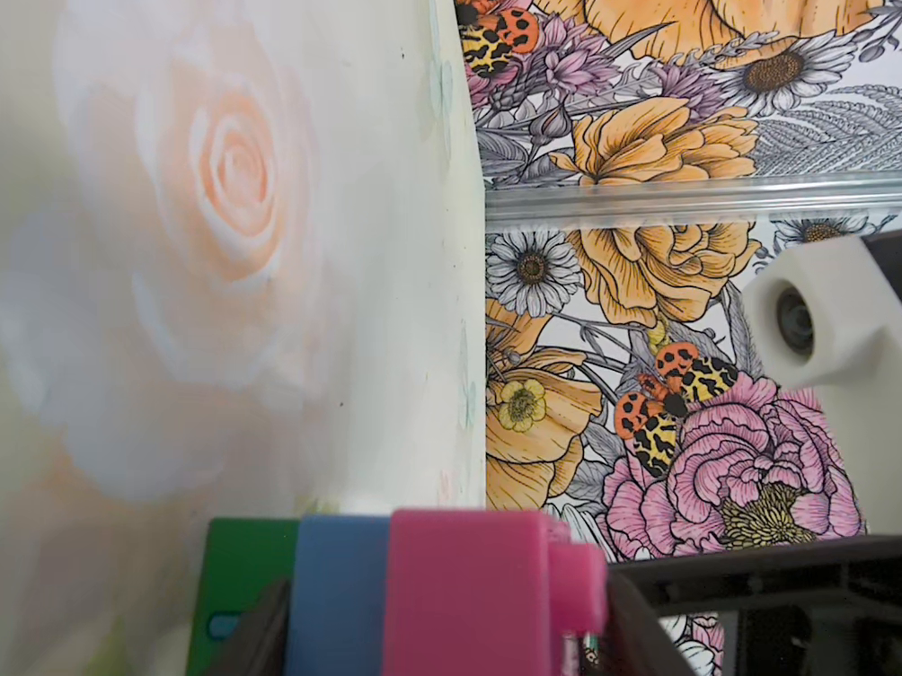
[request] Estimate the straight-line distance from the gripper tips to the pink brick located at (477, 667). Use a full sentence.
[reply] Right now, the pink brick located at (477, 667) is 25 mm from the gripper tips.
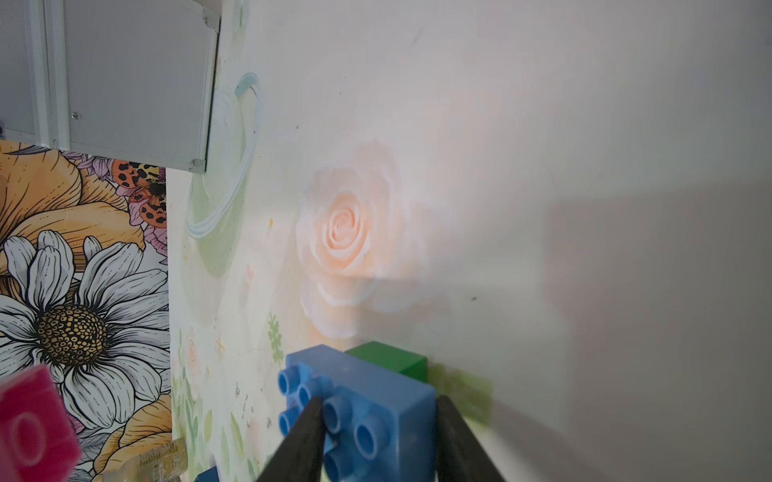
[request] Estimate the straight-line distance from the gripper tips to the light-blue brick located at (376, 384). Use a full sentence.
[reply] Right now, the light-blue brick located at (376, 384) is 7 mm from the gripper tips.
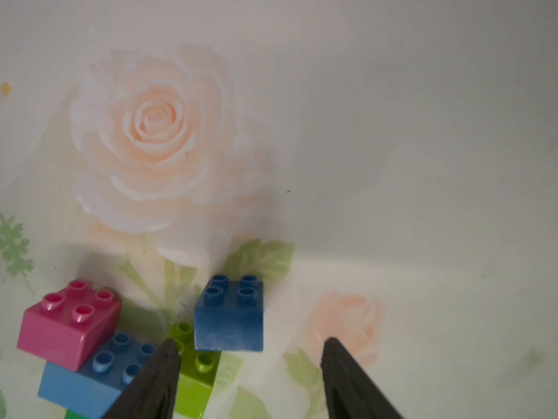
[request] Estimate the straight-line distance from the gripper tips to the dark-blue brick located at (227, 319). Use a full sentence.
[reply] Right now, the dark-blue brick located at (227, 319) is 22 mm from the gripper tips.
